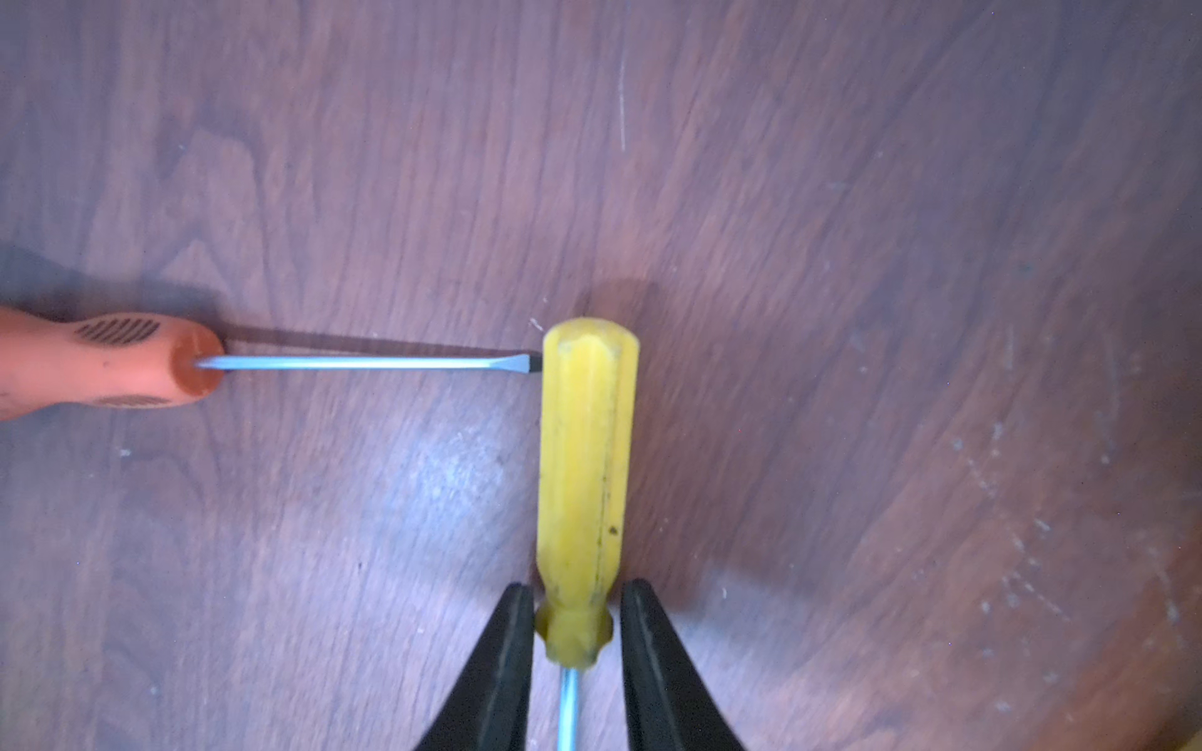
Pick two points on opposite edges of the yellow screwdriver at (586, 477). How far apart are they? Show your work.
True size ≈ 7.1 cm
Opposite edges: (580, 671), (592, 319)
Size in pixels = √((592 - 580)² + (671 - 319)²) = 352 px
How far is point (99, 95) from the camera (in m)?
0.085
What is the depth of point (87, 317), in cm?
9.5
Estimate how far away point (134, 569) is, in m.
0.108
